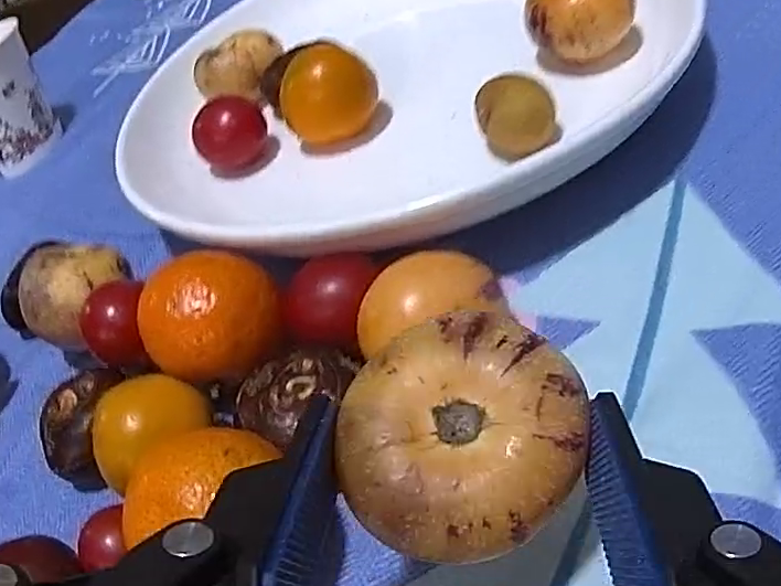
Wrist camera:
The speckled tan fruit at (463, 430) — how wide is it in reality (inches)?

Approximately 1.8in.

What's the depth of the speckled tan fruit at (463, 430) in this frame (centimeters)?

Approximately 11.1cm.

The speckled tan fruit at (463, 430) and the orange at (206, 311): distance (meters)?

Approximately 0.098m.

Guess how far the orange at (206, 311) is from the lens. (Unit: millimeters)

Approximately 177mm.

